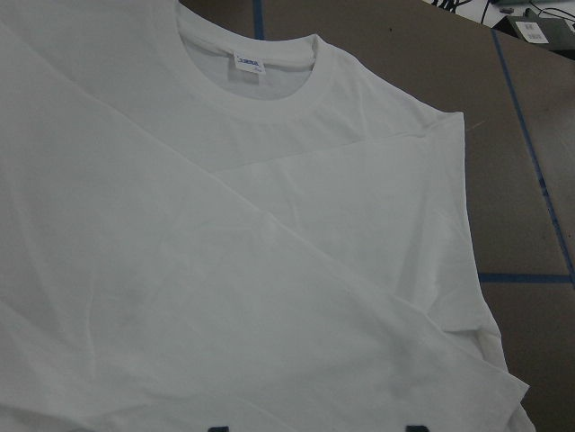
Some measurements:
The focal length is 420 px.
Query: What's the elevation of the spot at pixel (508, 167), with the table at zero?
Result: It's 0 mm up.
